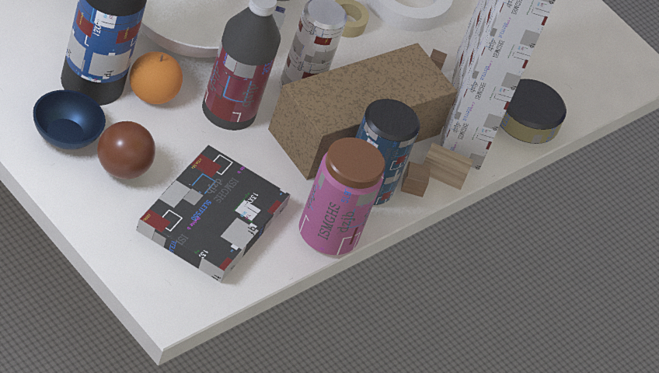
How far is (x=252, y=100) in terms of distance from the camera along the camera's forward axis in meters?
2.637

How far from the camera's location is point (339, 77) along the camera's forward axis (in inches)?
104.58

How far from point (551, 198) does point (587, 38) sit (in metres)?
0.882

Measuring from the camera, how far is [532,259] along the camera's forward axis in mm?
3684

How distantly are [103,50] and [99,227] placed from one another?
0.208 metres

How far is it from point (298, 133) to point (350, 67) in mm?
109

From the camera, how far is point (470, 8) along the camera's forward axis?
114.83 inches

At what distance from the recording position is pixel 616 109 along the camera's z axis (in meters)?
2.858

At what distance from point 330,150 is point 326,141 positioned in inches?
4.10

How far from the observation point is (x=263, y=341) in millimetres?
3433

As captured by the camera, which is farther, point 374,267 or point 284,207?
point 374,267

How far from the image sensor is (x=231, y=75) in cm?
260.2

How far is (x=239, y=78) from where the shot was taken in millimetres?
2602

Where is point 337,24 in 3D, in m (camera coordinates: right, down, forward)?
(0.010, -0.191, 2.635)

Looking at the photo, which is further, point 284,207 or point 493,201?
point 493,201

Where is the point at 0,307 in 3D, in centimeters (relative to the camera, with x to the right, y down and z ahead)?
(-49.3, 18.1, 335.1)

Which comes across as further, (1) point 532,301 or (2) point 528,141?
(1) point 532,301
